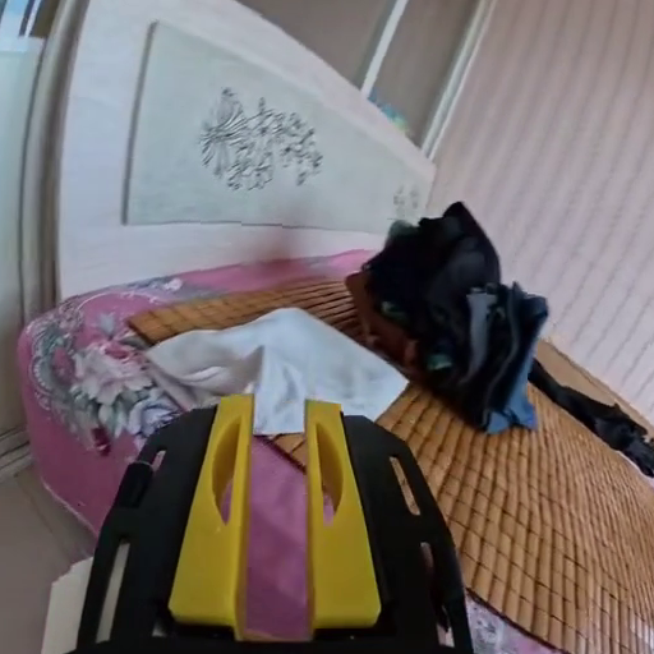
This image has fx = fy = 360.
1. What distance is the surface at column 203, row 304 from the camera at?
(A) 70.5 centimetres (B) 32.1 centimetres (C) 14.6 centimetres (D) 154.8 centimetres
(A)
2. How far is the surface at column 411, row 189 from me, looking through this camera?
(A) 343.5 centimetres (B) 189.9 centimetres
(B)
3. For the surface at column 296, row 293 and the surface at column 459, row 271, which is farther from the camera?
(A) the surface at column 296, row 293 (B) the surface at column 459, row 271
(A)
